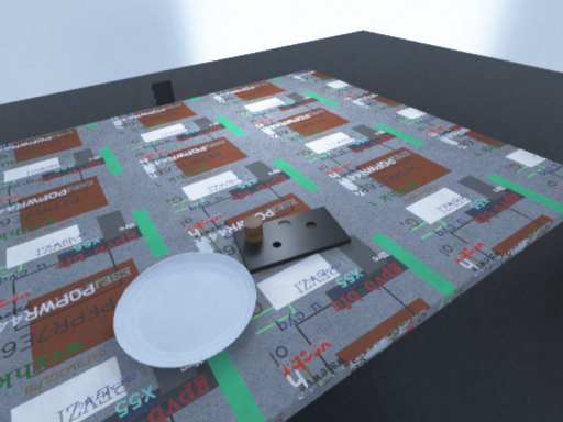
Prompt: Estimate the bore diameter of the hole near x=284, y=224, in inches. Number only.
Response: 1

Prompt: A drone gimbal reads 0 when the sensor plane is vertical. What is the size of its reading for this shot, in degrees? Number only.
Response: 38

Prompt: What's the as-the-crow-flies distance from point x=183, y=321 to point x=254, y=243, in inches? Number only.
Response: 7

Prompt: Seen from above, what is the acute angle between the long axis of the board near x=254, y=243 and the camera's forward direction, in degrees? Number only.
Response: 71

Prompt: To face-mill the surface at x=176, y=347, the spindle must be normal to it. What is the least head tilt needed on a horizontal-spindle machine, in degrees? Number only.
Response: 88

